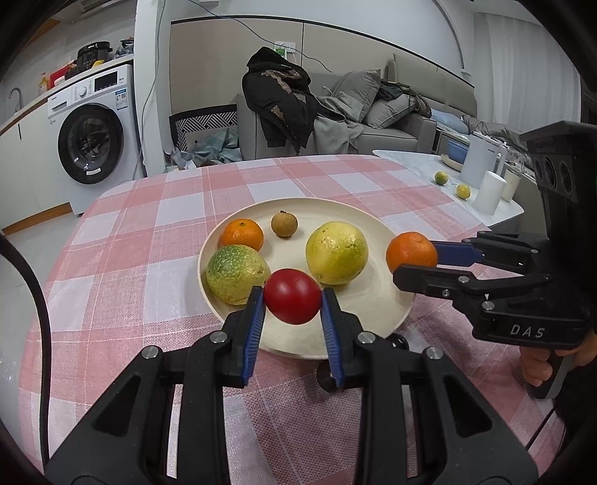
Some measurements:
<question>Suppose the pink checked cloth at (x=123, y=287) doesn't move. Would the red tomato at (x=291, y=293) have to travel farther from the camera or closer to the camera to reach it?</question>
<answer>Farther.</answer>
<question>does moving the red tomato at (x=291, y=293) to the cream plate at (x=372, y=297) mean bringing it closer to the camera or farther from the camera?</question>
<answer>Farther.</answer>
<question>In terms of the image's left and right, which way does the brown round fruit at (x=284, y=224) go to reach the pink checked cloth at (x=123, y=287)?</question>
<answer>Left.</answer>
<question>Is the red tomato at (x=291, y=293) farther from the camera than the brown round fruit at (x=284, y=224)? Answer farther if so, closer if not.</question>
<answer>Closer.</answer>
<question>To put the pink checked cloth at (x=123, y=287) where the cream plate at (x=372, y=297) is, should it go right or left in the photo?</question>
<answer>Right.</answer>
